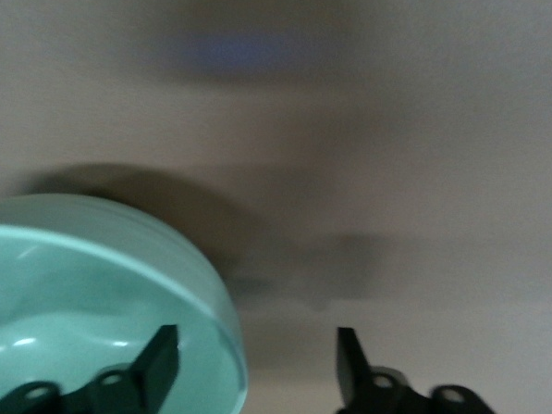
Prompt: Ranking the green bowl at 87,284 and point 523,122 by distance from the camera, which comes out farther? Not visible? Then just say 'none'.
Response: the green bowl at 87,284

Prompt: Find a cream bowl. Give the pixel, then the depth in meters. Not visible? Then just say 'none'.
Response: none

